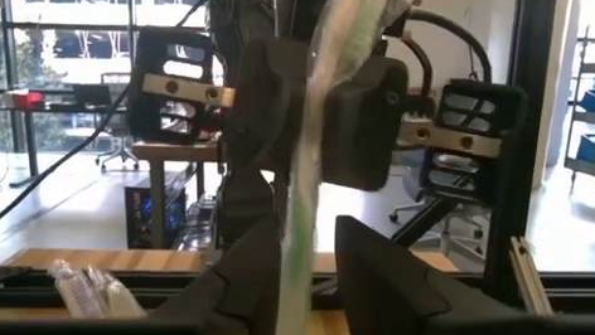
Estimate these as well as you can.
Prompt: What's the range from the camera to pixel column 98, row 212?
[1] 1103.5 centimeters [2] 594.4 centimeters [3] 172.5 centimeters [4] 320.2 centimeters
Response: 4

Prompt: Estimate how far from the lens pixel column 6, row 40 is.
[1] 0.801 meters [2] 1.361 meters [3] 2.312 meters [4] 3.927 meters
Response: 4

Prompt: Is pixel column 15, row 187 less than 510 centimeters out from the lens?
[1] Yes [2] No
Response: 1

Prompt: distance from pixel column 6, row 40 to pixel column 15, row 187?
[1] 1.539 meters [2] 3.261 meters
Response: 1

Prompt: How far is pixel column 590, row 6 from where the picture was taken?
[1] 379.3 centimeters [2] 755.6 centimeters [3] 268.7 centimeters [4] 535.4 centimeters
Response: 1

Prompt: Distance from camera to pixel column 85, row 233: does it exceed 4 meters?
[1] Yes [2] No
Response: 2

